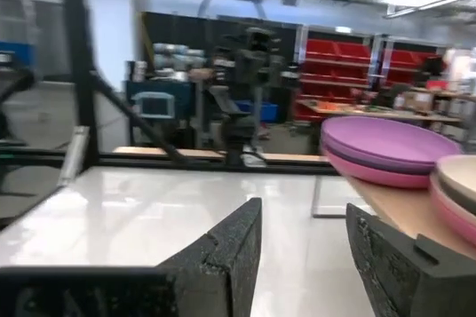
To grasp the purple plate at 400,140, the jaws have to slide right.
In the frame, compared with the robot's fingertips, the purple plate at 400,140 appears higher.
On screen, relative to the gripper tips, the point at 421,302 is lower.
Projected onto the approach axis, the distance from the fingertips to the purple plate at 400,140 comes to 0.336 metres.
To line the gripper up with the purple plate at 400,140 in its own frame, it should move 0.189 metres to the right and 0.076 metres down.
